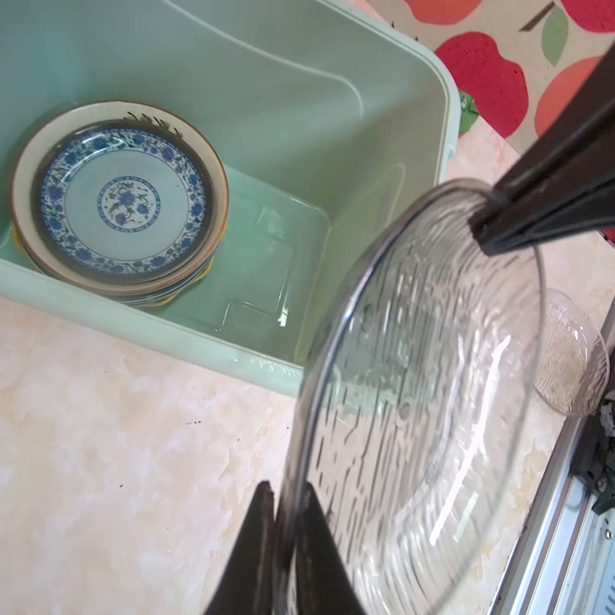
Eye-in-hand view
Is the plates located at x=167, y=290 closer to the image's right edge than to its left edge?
No.

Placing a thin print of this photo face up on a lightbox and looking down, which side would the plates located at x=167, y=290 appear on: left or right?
Left.

